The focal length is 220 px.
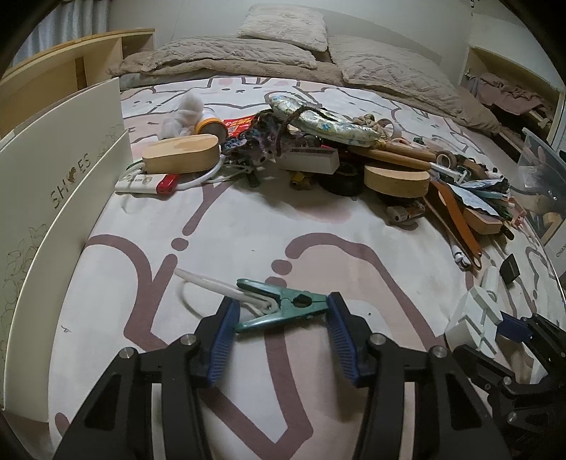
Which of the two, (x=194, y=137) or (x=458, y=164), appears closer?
(x=194, y=137)

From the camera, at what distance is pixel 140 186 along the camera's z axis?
0.592 feet

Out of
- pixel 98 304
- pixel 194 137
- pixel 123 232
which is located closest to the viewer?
pixel 98 304

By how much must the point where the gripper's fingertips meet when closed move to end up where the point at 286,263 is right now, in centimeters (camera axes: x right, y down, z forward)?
(0.4, -2.1, 1.6)

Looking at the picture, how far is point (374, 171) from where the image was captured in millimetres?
174

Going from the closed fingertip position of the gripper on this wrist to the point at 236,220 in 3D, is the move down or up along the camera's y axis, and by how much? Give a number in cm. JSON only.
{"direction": "up", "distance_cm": 5.2}

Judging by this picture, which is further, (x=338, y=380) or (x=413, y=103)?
(x=413, y=103)

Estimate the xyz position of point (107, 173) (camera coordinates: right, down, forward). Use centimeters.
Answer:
(-18.0, -7.3, 16.3)

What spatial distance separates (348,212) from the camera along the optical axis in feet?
0.618

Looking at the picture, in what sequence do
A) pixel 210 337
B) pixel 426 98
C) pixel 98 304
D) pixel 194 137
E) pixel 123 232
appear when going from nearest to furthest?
pixel 210 337, pixel 98 304, pixel 123 232, pixel 194 137, pixel 426 98

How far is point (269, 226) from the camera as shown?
0.553 feet

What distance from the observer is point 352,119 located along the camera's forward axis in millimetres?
377

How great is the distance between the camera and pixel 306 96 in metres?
0.444

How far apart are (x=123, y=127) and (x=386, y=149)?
302 mm

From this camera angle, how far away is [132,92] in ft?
1.551

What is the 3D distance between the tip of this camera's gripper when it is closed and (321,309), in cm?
2.7

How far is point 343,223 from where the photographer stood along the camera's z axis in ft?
0.584

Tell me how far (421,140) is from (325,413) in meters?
0.481

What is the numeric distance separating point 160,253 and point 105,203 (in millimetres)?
108

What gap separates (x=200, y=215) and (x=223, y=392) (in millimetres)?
134

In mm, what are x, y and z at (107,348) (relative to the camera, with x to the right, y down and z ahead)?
(-107, 65, 90)

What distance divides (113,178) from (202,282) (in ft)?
0.564

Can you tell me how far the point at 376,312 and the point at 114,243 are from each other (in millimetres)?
206

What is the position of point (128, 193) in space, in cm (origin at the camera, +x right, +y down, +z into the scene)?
(-16.0, -5.3, 18.5)

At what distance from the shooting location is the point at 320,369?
102mm

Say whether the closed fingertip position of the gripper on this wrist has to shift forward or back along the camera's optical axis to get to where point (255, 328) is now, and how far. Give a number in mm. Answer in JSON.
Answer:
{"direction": "back", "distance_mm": 21}

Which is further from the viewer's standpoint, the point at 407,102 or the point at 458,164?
the point at 407,102
